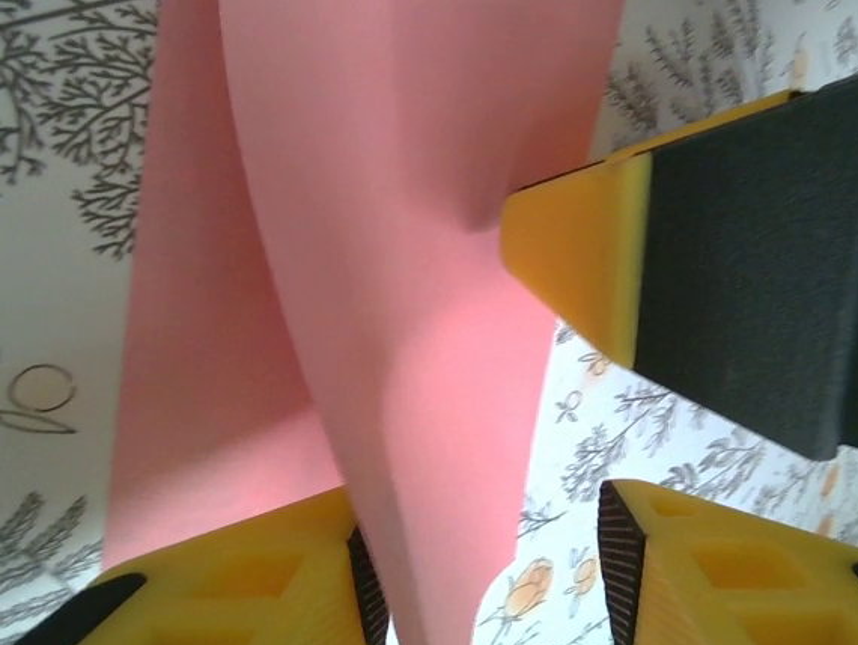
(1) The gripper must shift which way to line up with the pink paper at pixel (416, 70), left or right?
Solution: left
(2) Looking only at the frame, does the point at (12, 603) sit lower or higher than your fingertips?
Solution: lower
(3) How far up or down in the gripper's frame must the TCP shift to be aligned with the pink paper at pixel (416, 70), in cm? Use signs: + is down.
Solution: -6.1
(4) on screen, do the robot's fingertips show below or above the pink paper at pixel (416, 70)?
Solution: below
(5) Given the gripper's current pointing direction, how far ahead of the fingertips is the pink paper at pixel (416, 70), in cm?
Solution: 4.8
